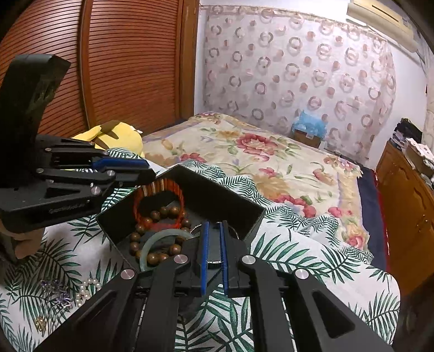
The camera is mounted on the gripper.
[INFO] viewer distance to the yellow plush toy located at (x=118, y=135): 59.8 centimeters
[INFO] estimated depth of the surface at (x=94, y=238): 17.8 centimeters
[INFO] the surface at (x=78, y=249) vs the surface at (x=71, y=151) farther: the surface at (x=78, y=249)
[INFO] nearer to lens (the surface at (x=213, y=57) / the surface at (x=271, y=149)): the surface at (x=271, y=149)
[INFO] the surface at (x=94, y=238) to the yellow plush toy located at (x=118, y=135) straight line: 54.1 centimeters
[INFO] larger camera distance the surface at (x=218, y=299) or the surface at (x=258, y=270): the surface at (x=218, y=299)
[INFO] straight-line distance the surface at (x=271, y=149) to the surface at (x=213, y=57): 155.8 centimeters
